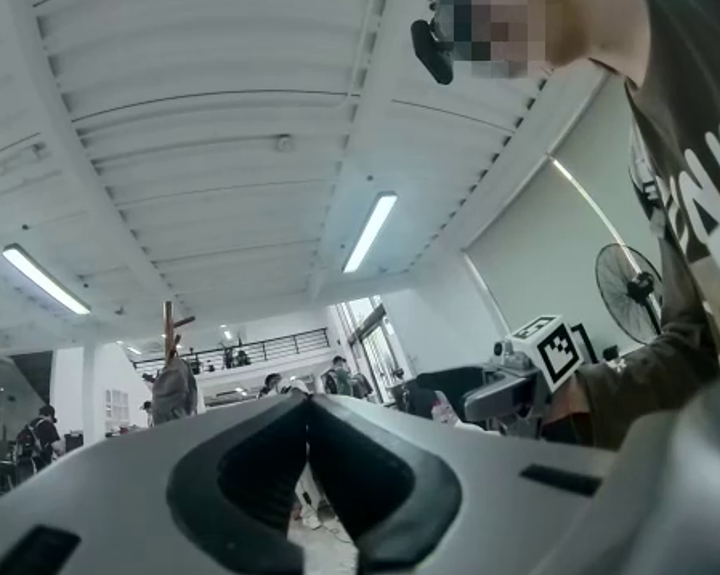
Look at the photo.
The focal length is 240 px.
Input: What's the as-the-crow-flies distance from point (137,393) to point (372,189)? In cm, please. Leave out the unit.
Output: 634.2
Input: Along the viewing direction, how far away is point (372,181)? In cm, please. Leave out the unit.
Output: 221.2
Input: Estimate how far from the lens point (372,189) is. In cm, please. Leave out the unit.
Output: 231.0
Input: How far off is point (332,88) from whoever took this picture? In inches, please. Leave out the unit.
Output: 50.8
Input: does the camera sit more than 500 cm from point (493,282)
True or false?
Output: false
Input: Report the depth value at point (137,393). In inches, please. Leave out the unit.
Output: 149.8
